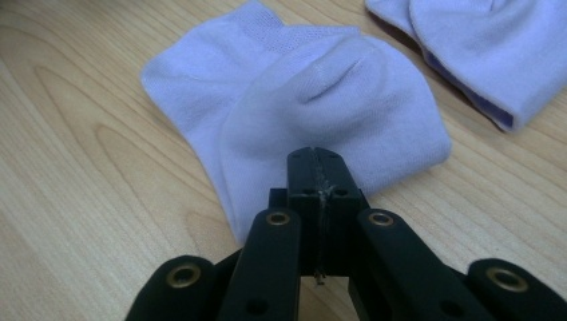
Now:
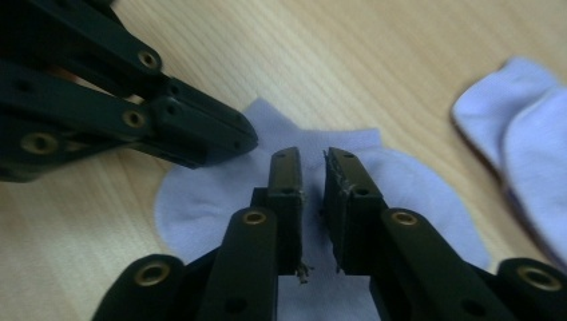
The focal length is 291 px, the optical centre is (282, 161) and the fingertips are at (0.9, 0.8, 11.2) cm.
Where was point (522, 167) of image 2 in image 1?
[429, 24]
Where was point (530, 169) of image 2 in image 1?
[436, 23]
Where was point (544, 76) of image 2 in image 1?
out of view
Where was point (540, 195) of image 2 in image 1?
[451, 44]
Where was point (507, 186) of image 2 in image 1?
[424, 48]
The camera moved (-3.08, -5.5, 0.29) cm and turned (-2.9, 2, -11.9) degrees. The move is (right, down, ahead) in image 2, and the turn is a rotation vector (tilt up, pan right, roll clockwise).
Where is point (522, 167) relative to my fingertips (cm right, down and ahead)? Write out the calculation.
Match in image 1: (429, 24)
Lens distortion: small
Without the rotation = (429, 24) rotated by (2.9, -2, 11.9) degrees = (446, 41)
Shift in y = 41 − 167 = -126 px
Pixels from centre = 41 − 161 = -120 px
Depth = (focal length × move down − pixels from centre × move ahead) ÷ shift = (291 × (-5.5) − (-120) × 0.29) ÷ (-126) = (-1600.5 − (-34.8)) ÷ (-126) = -1565.7 ÷ (-126) = 12.4 cm
Right of the camera = (x − centre x) × depth ÷ focal length = (522 − 282) × 12.4 ÷ 291 = 10.2 cm
Down from the camera = (y − centre y) × depth ÷ focal length = (167 − 161) × 12.4 ÷ 291 = 0.3 cm
From the fingertips = (right, down, depth) − fingertips = (10.2, 0.3, 12.4) − (0.9, 0.8, 11.2) = (9.3, -0.5, 1.2) cm
Is that point where the fingertips would close? no
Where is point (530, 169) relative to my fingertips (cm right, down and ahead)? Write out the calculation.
Match in image 1: (436, 23)
Lens distortion: small
Without the rotation = (436, 23) rotated by (2.9, -2, 11.9) degrees = (453, 42)
Shift in y = 42 − 169 = -127 px
Pixels from centre = 42 − 161 = -119 px
Depth = (focal length × move down − pixels from centre × move ahead) ÷ shift = (291 × (-5.5) − (-119) × 0.29) ÷ (-127) = (-1600.5 − (-34.51)) ÷ (-127) = -1565.99 ÷ (-127) = 12.3 cm
Right of the camera = (x − centre x) × depth ÷ focal length = (530 − 282) × 12.3 ÷ 291 = 10.5 cm
Down from the camera = (y − centre y) × depth ÷ focal length = (169 − 161) × 12.3 ÷ 291 = 0.3 cm
From the fingertips = (right, down, depth) − fingertips = (10.5, 0.3, 12.3) − (0.9, 0.8, 11.2) = (9.6, -0.5, 1.1) cm
Is that point where the fingertips would close? no
